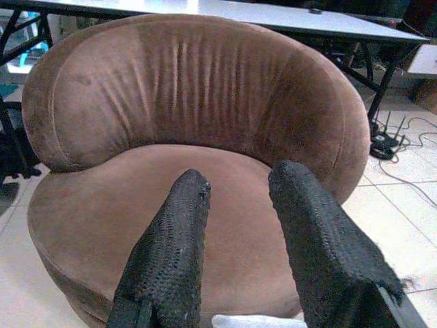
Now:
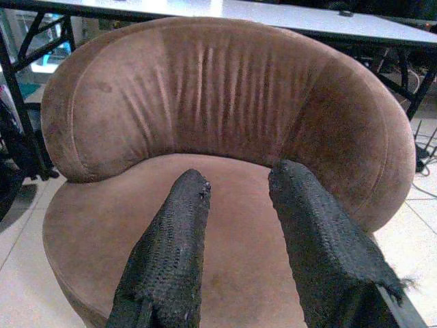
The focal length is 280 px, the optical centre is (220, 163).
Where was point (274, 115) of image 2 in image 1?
[246, 105]
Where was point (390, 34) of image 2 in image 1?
[352, 29]
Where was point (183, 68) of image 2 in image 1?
[159, 62]
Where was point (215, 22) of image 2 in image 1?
[188, 19]
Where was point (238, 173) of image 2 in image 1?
[214, 160]
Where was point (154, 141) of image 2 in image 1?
[134, 132]
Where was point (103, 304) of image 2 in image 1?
[89, 277]
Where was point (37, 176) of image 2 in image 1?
[18, 175]
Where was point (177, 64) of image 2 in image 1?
[153, 58]
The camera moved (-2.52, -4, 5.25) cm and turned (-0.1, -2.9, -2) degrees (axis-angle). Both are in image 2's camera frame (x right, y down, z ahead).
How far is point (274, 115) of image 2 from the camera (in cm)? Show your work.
In image 1: (246, 105)
Lens distortion: small
With the camera's turn undone = (246, 105) rotated by (0.1, 2.9, 2) degrees = (262, 105)
Parallax in x = 262 - 274 = -12 px
Pixels from centre = 262 - 220 = 42 px
Depth = (focal length × move right - pixels from centre × move ahead) / parallax = (280 × (-2.52) - 42 × 5.25) / (-12) = (-705.6 - 220.5) / (-12) = -926.1 / (-12) = 77.2 cm
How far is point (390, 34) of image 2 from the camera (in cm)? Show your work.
In image 1: (352, 29)
Lens distortion: small
With the camera's turn undone = (352, 29) rotated by (0.1, 2.9, 2) degrees = (375, 30)
Parallax in x = 375 - 390 = -15 px
Pixels from centre = 375 - 220 = 155 px
Depth = (focal length × move right - pixels from centre × move ahead) / parallax = (280 × (-2.52) - 155 × 5.25) / (-15) = (-705.6 - 813.75) / (-15) = -1519.35 / (-15) = 101.3 cm
